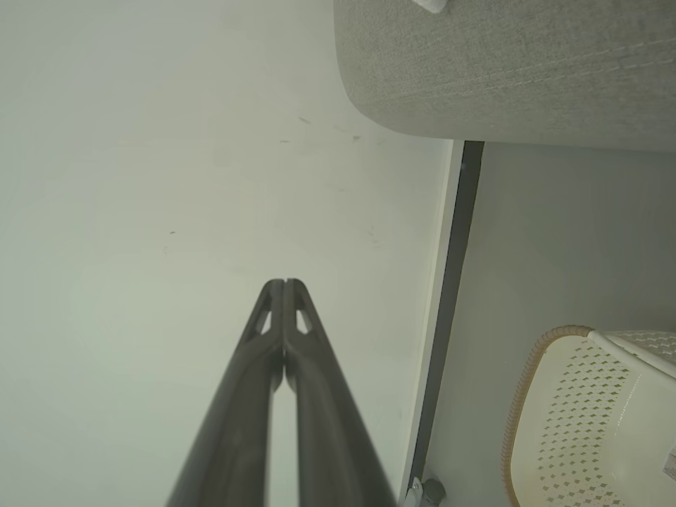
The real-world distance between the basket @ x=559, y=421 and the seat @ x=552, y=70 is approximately 47 centimetres.
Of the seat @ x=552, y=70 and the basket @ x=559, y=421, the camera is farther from the basket.
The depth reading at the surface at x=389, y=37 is 28 centimetres.
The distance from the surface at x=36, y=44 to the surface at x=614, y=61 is 66 centimetres.
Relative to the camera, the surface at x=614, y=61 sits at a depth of 15 centimetres.
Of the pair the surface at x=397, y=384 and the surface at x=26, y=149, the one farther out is the surface at x=397, y=384.
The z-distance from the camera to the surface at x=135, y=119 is 52 centimetres.
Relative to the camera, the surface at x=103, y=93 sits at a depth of 50 centimetres.
